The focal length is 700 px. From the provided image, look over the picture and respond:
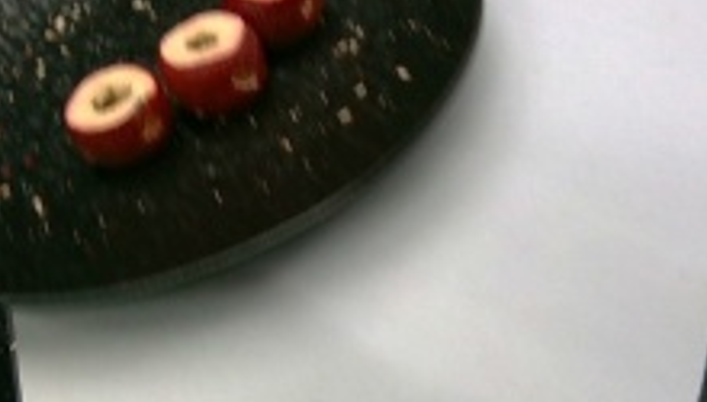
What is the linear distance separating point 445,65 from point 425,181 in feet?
0.102

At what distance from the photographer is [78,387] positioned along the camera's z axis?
166mm

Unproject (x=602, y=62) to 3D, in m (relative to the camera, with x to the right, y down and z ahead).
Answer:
(0.072, -0.040, 0.216)

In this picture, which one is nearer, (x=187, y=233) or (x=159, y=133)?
(x=187, y=233)

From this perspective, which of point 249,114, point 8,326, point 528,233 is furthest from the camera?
point 249,114

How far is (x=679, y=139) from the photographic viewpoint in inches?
7.58

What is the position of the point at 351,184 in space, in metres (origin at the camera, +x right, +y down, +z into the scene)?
(-0.001, -0.004, 0.168)

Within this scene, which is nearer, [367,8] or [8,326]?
[8,326]

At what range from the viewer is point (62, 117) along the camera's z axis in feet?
0.721

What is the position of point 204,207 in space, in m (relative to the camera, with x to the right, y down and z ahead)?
(-0.039, 0.002, 0.178)

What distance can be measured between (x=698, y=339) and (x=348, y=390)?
0.251 ft

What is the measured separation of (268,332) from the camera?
0.170 m

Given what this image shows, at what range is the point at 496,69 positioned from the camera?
0.725 feet

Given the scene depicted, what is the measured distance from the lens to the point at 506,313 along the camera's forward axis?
0.543 ft

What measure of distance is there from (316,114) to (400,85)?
24 mm

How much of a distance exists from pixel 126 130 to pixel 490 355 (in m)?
0.111

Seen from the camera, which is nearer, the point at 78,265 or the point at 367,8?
the point at 78,265

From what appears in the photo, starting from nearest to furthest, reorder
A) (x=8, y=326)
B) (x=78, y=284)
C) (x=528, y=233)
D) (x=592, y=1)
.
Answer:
(x=8, y=326) → (x=78, y=284) → (x=528, y=233) → (x=592, y=1)

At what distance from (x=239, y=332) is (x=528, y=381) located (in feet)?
0.226

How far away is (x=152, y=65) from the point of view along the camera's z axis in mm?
229

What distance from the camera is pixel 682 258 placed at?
0.554 ft

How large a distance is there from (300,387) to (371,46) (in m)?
0.104

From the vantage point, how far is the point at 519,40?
0.748ft
